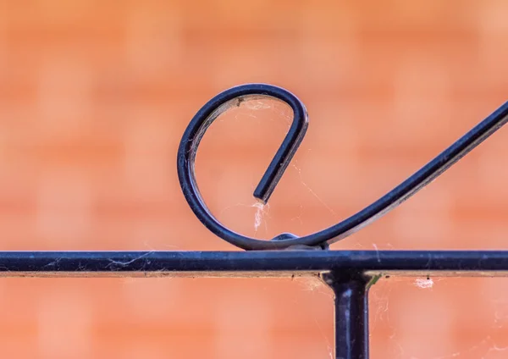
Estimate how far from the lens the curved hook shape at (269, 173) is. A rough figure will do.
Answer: 0.41 meters
